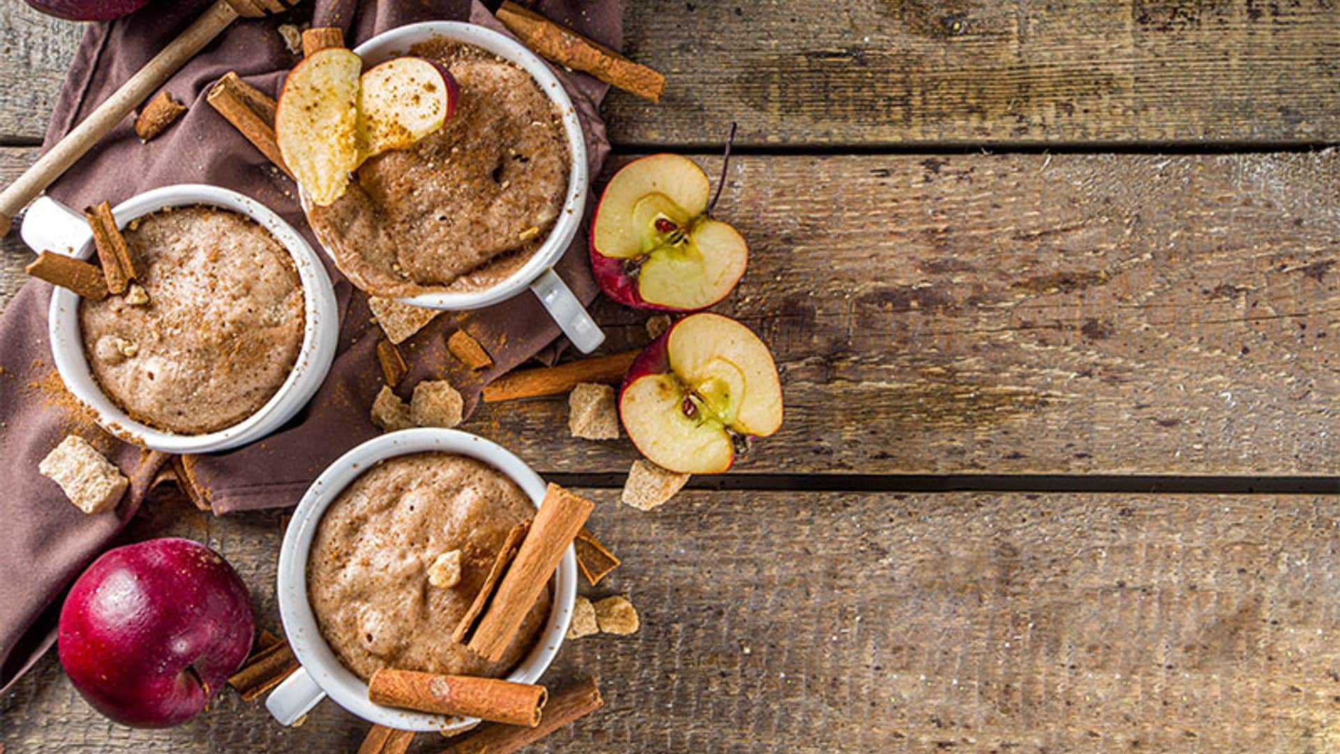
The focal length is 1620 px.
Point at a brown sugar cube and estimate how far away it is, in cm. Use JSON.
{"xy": [84, 475], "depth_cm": 57.2}
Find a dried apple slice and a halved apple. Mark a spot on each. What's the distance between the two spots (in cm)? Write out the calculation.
Dried apple slice: pixel (320, 122), depth ≈ 54.6 cm
Halved apple: pixel (700, 394), depth ≈ 57.3 cm
Offset across the image ≈ 15.8 cm
Depth offset = 57.3 − 54.6 = 2.7 cm
Total distance = √(offset across the image² + depth offset²) = √(15.8² + 2.7²) = 16.0 cm
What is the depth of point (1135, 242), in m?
0.60
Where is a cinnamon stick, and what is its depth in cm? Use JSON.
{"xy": [460, 695], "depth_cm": 53.3}
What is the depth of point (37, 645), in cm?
58.8
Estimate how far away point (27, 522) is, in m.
0.58
